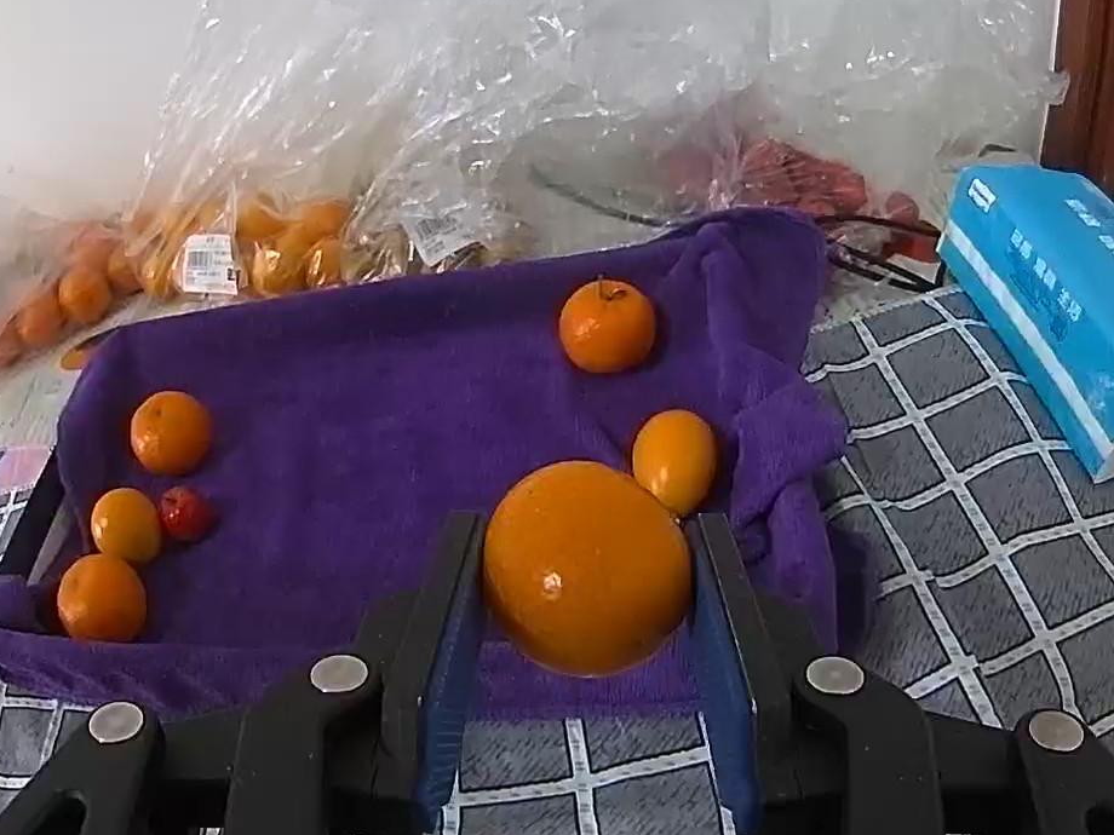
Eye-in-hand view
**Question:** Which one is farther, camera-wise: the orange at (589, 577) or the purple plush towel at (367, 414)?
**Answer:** the purple plush towel

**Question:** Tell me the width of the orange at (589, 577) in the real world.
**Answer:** 3.2 cm

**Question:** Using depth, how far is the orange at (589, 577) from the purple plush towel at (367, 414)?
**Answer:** 25.9 cm

